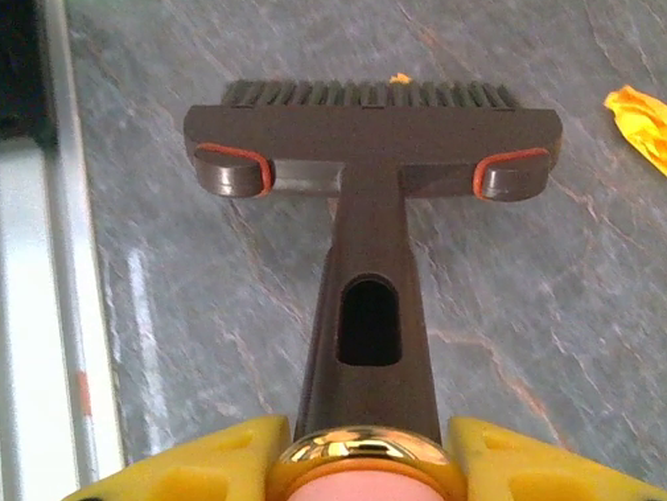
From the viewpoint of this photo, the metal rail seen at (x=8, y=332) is 24.0 cm away.
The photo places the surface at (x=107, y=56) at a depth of 27.7 cm.
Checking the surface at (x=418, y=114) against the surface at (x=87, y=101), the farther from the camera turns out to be the surface at (x=87, y=101).
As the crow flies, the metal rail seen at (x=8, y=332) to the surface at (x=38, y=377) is 2.6 cm.
